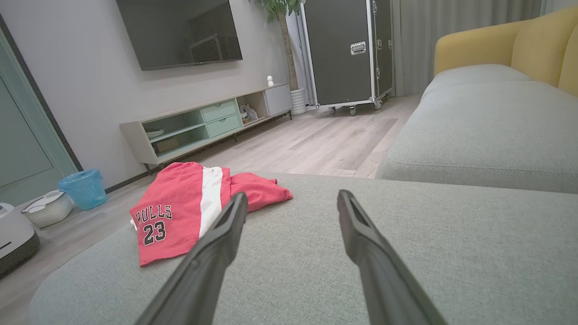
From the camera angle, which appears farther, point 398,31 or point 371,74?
point 398,31

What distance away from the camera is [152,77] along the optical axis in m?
1.983

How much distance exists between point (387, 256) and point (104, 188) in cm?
233.7

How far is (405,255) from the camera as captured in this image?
0.234 metres

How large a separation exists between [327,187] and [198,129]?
2062mm

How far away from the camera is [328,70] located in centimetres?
250.7

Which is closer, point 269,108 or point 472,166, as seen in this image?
point 472,166

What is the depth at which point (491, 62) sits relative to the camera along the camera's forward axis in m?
1.908

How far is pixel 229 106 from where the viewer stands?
7.487 feet

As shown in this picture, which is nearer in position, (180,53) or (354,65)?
(180,53)

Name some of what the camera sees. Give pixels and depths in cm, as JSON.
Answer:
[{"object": "grey fabric sofa seat", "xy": [428, 253], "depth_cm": 23.0}]

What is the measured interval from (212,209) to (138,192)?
170.6cm

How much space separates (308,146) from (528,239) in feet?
5.612

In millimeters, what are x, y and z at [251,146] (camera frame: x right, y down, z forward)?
(-390, -358, 2292)

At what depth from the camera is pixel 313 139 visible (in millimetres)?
2063

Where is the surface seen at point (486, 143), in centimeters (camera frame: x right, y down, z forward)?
(45.1, -8.5, 49.7)

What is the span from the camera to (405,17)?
2.767m

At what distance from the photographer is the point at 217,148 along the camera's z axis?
8.109ft
